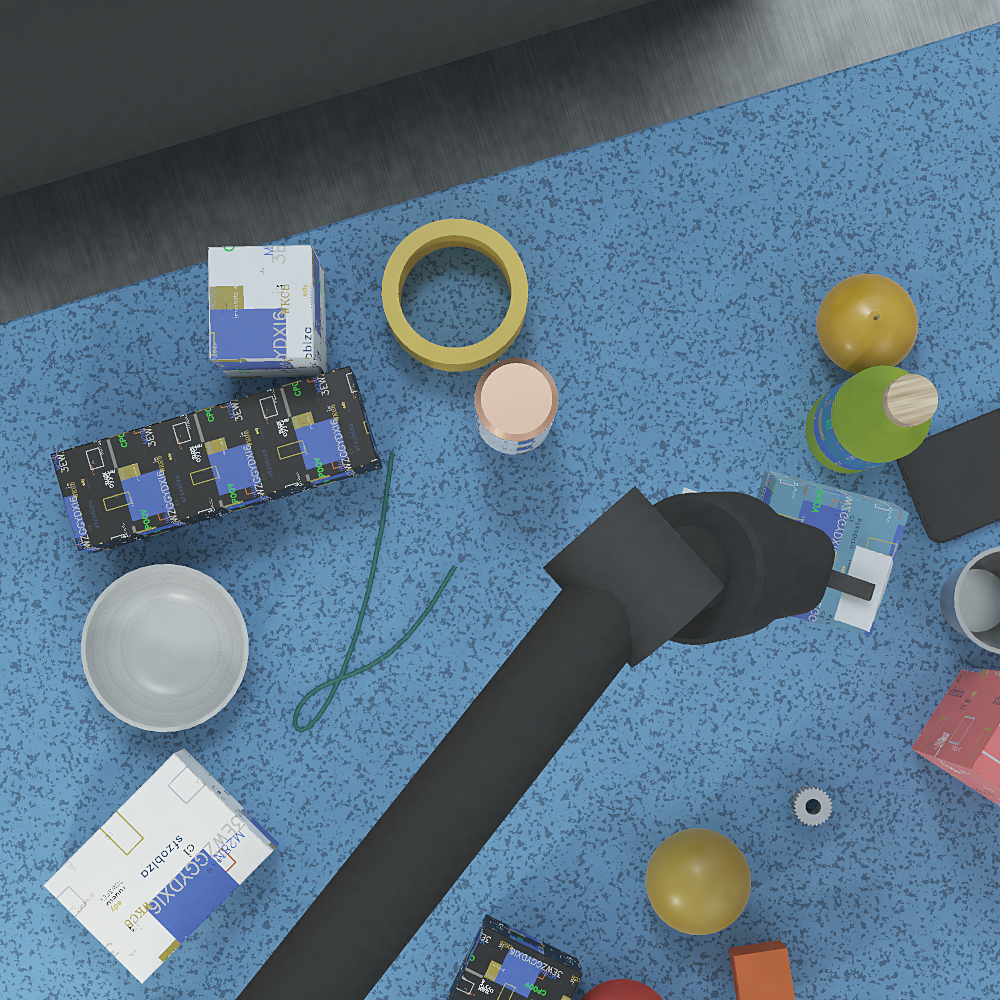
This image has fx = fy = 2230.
Operator: Quick sanity check: the box near [216, 461] more than 0.62 meters out from the camera?
A: No B: Yes
Robot: B
Operator: Quick sanity check: the spot at pixel [83, 475] more than 3 meters out from the camera?
A: No B: Yes
Robot: A
Operator: Quick sanity check: the ball near [698, 881] more than 0.91 meters out from the camera?
A: No B: Yes
Robot: B
Operator: Quick sanity check: the gear near [819, 810] more than 3.3 meters out from the camera?
A: Yes B: No
Robot: B
Operator: Quick sanity check: the spot at pixel [231, 187] more than 1.1 meters out from the camera?
A: Yes B: No
Robot: A
Operator: Quick sanity check: the spot at pixel [232, 238] more than 4.7 meters out from the camera?
A: Yes B: No
Robot: B
Operator: Check whether the distance from the camera to the spot at pixel [551, 966] exceeds 0.63 meters.
A: Yes B: No
Robot: A
